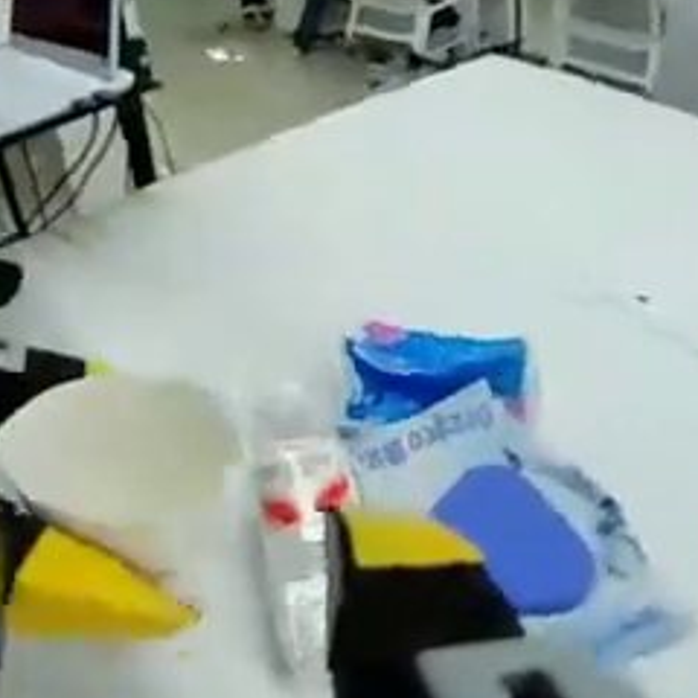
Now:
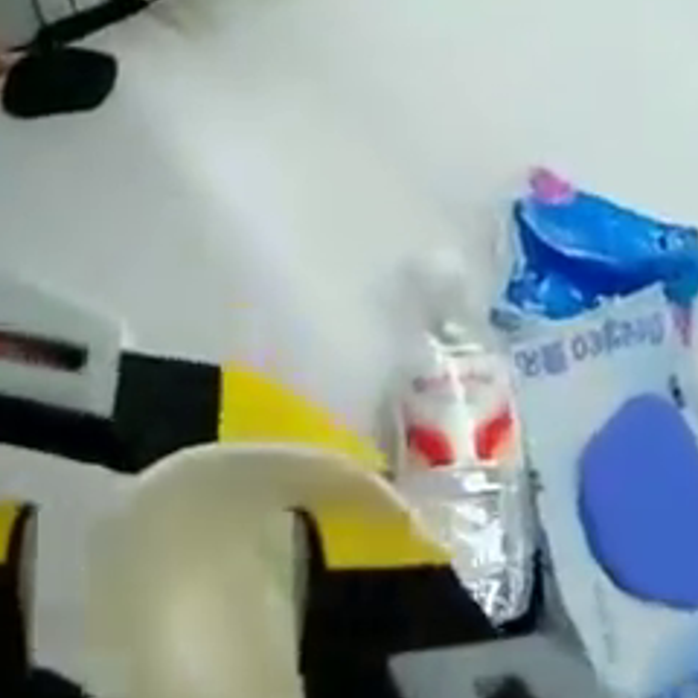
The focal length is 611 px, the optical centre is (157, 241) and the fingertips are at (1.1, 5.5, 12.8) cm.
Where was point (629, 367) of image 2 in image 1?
[464, 448]
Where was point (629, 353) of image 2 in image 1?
[462, 437]
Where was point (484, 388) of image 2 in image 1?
[321, 466]
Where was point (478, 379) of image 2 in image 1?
[315, 460]
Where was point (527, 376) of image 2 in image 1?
[371, 469]
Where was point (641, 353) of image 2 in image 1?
[473, 436]
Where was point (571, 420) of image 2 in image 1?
[415, 494]
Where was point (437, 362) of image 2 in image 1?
[280, 452]
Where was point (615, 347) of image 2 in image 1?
[448, 435]
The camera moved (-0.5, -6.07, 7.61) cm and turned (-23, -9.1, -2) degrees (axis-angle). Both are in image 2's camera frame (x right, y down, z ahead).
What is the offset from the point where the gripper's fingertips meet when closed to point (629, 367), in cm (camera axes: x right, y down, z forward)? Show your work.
In image 1: (464, 448)
Lens distortion: large, but it mostly cancels out here
Corrected for the turn = (464, 448) rotated by (23, 9.1, 2) degrees = (571, 215)
Parallax in y = 215 - 367 = -152 px
Pixels from centre = 215 - 241 = -26 px
Depth = (focal length * move down - pixels from centre * move ahead) / parallax = (611 * (-6.07) - (-26) * 7.61) / (-152) = (-3708.77 - (-197.86)) / (-152) = -3510.91 / (-152) = 23.1 cm
Right of the camera: about 23.4 cm
Down from the camera: about 6.3 cm
Offset = (right, down, depth) - fingertips = (23.4, 6.3, 23.1) - (1.1, 5.5, 12.8) = (22.3, 0.8, 10.3) cm
Would the fingertips close on that exact spot? no
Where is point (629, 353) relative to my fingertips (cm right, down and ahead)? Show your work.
In image 1: (462, 437)
Lens distortion: large, but it mostly cancels out here
Corrected for the turn = (462, 437) rotated by (23, 9.1, 2) degrees = (572, 204)
Parallax in y = 204 - 353 = -149 px
Pixels from centre = 204 - 241 = -37 px
Depth = (focal length * move down - pixels from centre * move ahead) / parallax = (611 * (-6.07) - (-37) * 7.61) / (-149) = (-3708.77 - (-281.57)) / (-149) = -3427.2 / (-149) = 23.0 cm
Right of the camera: about 23.1 cm
Down from the camera: about 5.5 cm
Offset = (right, down, depth) - fingertips = (23.1, 5.5, 23.0) - (1.1, 5.5, 12.8) = (22.0, 0.0, 10.2) cm
Would the fingertips close on that exact spot? no
